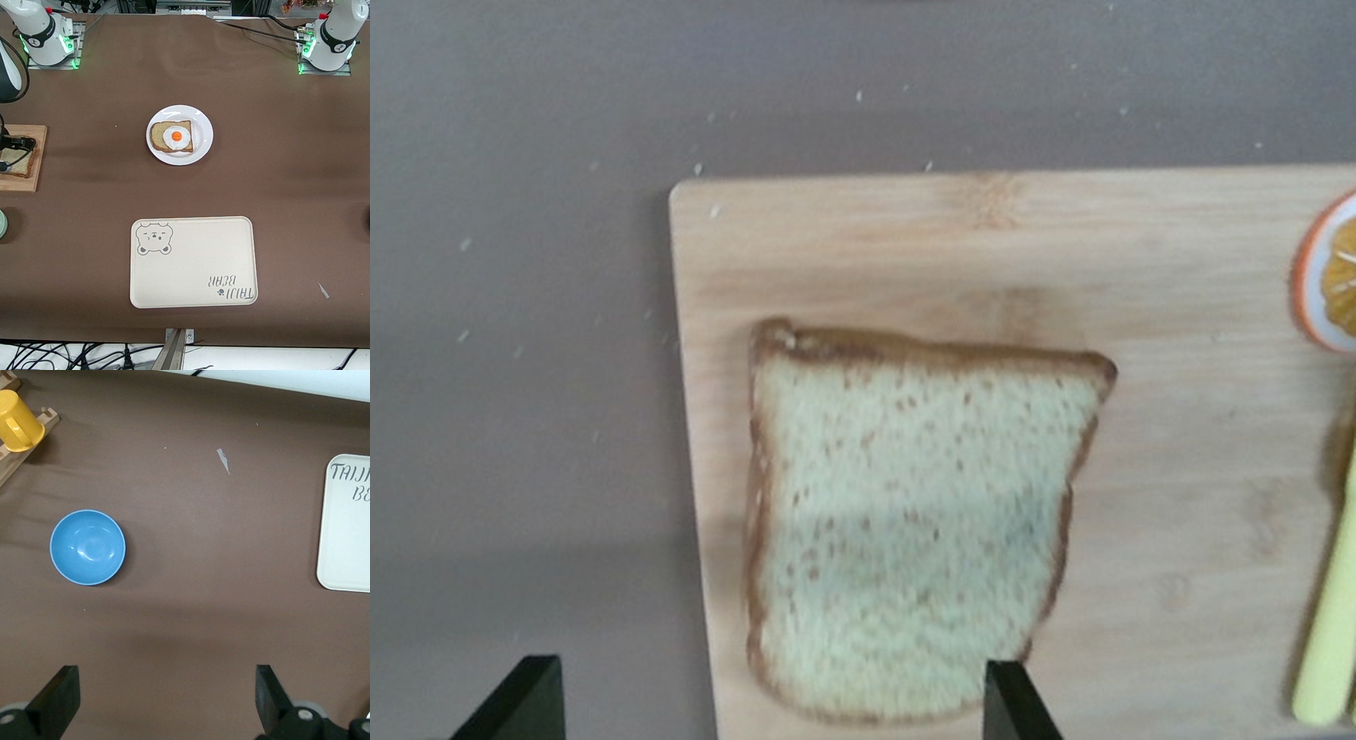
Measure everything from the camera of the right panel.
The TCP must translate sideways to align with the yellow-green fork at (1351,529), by 8 inches to the right.
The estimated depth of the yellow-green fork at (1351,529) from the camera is 11 inches.
